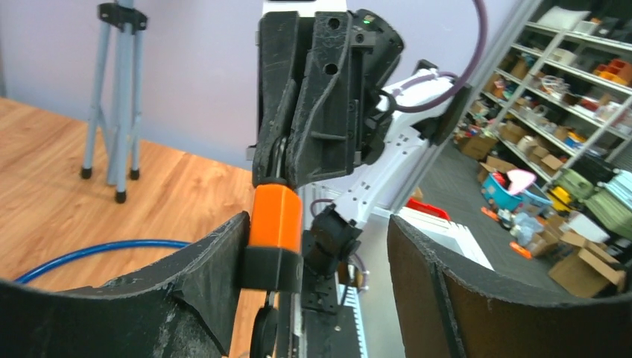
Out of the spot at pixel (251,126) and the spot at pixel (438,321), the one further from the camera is the spot at pixel (251,126).
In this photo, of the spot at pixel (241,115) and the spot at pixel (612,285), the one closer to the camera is the spot at pixel (241,115).
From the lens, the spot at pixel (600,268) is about 99.8 inches away.
